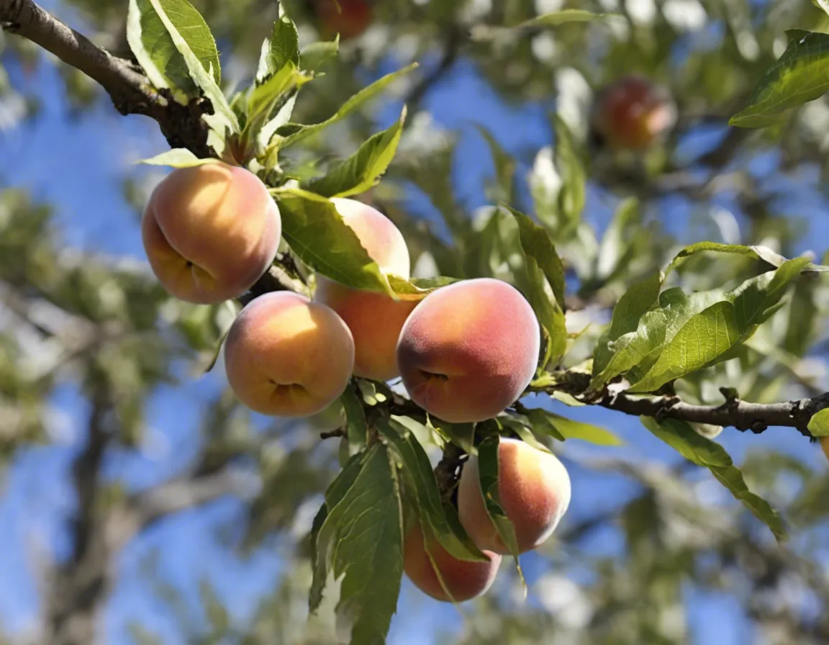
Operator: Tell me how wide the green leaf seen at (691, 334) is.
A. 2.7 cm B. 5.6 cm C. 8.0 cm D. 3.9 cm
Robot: D
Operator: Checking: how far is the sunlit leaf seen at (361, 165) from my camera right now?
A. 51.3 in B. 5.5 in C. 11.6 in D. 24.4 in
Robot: D
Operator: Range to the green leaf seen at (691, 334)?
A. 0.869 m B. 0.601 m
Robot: B
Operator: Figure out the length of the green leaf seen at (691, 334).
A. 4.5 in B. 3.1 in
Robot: A
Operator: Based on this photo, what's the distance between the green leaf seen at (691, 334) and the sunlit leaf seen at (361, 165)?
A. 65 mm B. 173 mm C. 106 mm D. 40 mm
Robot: B
